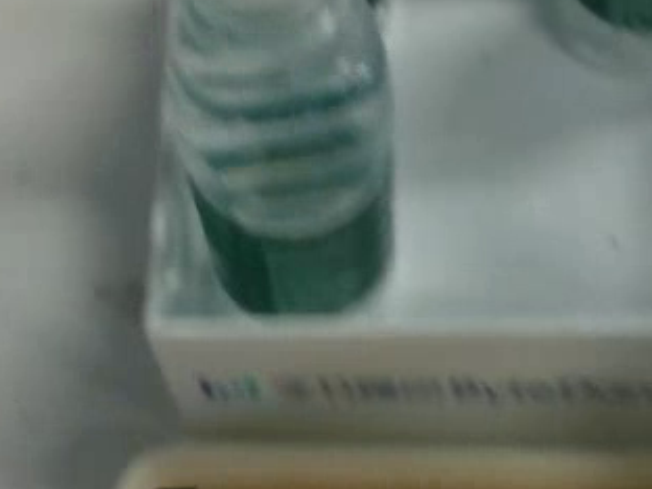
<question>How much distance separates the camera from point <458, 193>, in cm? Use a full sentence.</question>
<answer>Relative to the camera, point <458, 193> sits at a depth of 45.5 cm.</answer>
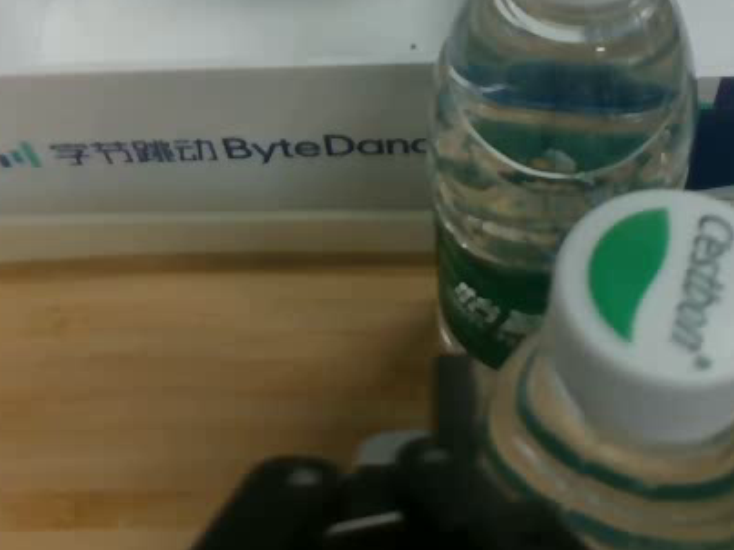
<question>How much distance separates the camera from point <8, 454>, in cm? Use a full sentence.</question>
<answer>Relative to the camera, point <8, 454> sits at a depth of 34.9 cm.</answer>
